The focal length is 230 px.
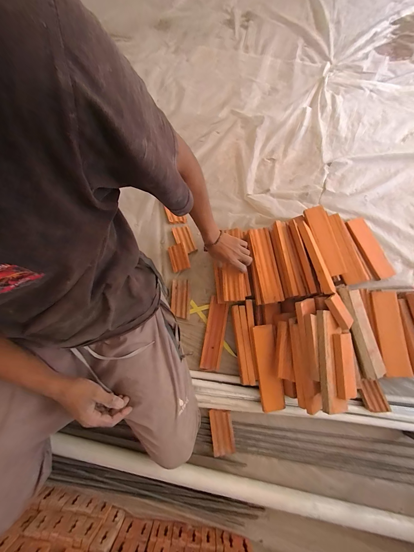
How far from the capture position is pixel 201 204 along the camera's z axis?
0.492m

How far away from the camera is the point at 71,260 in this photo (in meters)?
0.255

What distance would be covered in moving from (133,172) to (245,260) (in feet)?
1.511

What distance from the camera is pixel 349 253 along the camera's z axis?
0.742 m

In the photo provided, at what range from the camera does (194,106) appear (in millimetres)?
958

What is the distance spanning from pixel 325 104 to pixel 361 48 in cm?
36.5

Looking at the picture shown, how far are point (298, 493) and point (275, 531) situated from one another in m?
0.112

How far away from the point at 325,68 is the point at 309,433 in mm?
1424

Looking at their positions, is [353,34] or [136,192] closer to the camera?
[136,192]

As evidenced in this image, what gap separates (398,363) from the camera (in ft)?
2.048

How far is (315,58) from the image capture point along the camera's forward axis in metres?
1.016

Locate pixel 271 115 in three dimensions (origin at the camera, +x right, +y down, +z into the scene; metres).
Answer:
(0.262, -0.651, 0.930)

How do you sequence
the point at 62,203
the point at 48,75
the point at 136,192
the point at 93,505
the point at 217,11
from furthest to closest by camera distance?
the point at 217,11
the point at 136,192
the point at 93,505
the point at 62,203
the point at 48,75

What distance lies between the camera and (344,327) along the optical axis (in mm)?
558

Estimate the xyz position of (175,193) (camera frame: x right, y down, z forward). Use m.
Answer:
(-0.039, -0.101, 0.282)

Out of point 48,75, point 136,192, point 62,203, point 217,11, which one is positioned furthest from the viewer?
point 217,11

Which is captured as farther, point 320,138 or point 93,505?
point 320,138

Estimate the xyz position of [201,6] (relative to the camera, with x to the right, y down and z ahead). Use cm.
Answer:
(-2.7, -126.9, 108.1)

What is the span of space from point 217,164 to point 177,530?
114.9 cm

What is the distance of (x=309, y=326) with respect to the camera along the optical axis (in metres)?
0.565

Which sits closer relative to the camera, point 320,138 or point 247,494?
point 247,494

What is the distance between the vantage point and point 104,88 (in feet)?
0.478

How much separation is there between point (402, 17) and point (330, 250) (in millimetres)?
1316
